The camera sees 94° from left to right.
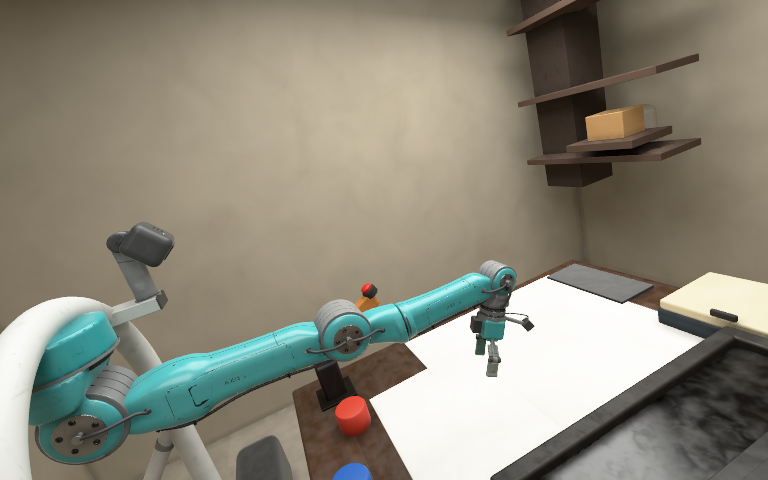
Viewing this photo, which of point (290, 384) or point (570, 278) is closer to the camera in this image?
point (570, 278)

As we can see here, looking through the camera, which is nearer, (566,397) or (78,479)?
(566,397)

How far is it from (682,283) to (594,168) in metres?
1.063

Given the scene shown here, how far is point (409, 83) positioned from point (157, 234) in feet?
6.828

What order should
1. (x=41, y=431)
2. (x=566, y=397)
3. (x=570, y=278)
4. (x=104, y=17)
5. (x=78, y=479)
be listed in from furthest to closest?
(x=78, y=479) → (x=104, y=17) → (x=570, y=278) → (x=566, y=397) → (x=41, y=431)

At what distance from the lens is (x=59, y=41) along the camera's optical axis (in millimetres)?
1769

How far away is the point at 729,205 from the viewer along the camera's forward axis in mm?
2135

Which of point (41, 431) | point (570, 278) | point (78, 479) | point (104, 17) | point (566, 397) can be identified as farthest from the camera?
point (78, 479)

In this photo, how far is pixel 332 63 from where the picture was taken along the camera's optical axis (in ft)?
7.324

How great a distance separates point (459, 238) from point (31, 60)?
2645mm

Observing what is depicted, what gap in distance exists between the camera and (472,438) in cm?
94.9

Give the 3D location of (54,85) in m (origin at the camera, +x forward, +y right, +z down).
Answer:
(1.789, -1.633, -0.766)

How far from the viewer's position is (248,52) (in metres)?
2.062

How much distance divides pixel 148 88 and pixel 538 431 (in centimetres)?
232.5

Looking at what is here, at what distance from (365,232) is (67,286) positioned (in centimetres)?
169.7

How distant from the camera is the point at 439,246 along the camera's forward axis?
2.720 metres

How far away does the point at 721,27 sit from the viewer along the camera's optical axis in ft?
6.225

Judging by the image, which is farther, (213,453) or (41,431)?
(213,453)

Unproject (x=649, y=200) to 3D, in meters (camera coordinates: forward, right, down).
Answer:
(2.559, 1.881, -0.280)

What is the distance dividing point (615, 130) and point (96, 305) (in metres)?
2.280

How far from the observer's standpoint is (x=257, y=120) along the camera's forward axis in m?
2.138

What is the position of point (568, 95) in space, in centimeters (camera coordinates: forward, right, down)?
(225.5, 115.2, -90.2)

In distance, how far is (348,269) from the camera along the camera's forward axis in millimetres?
2495
